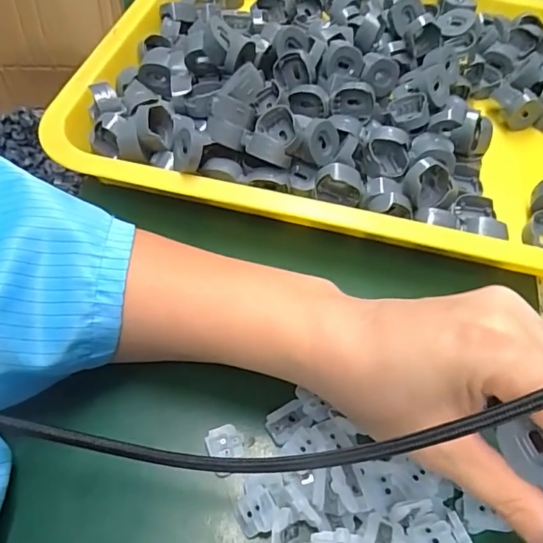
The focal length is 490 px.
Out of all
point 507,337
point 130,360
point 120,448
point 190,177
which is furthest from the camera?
point 190,177

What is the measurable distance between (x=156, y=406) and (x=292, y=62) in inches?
9.32

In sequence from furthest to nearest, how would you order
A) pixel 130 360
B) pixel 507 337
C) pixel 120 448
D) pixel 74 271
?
pixel 130 360
pixel 74 271
pixel 120 448
pixel 507 337

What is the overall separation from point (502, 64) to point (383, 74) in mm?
121

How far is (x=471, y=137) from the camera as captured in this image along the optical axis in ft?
1.04

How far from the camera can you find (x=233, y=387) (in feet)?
0.82

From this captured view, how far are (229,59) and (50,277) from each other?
0.614ft

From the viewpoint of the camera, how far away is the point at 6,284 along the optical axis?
0.674 ft

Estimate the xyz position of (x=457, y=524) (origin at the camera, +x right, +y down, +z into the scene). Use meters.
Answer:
(0.079, 0.108, 0.200)

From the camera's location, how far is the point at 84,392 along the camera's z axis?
0.801ft

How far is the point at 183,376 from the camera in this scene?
251 millimetres

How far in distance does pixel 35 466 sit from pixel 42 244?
10.0cm

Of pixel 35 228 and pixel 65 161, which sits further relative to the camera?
pixel 65 161

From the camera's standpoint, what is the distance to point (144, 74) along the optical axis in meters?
0.35

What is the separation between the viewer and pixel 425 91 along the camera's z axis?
32.8 centimetres

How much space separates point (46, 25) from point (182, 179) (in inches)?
37.90

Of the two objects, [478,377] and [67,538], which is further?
[67,538]

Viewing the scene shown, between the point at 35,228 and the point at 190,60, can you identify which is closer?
the point at 35,228

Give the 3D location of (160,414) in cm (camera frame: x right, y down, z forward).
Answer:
(-5.7, 7.4, 25.0)

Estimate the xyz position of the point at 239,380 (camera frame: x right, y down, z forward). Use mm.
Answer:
(-16, 57, 251)

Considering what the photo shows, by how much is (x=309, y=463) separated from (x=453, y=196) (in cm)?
19.3

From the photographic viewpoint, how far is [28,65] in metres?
1.09

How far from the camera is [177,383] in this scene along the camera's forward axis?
25.1 centimetres
